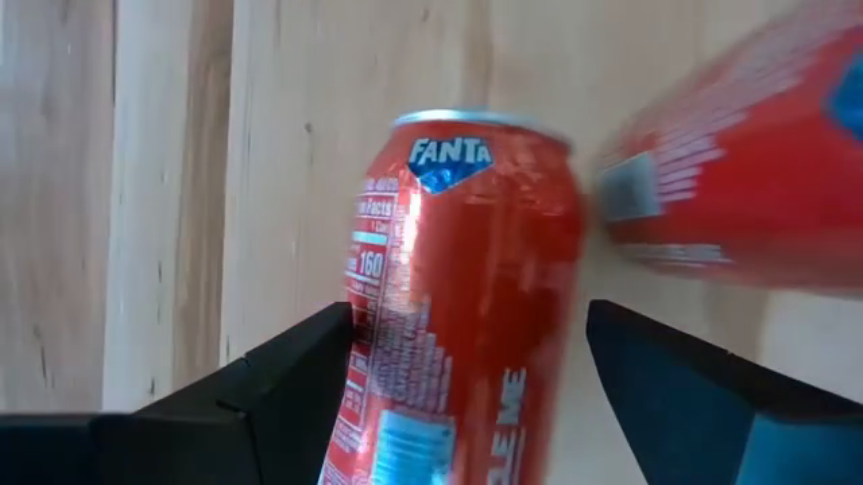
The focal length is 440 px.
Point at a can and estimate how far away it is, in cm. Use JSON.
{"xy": [465, 236], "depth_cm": 9.7}
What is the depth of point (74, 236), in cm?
16.5
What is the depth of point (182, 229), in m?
0.17
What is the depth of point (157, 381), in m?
0.17
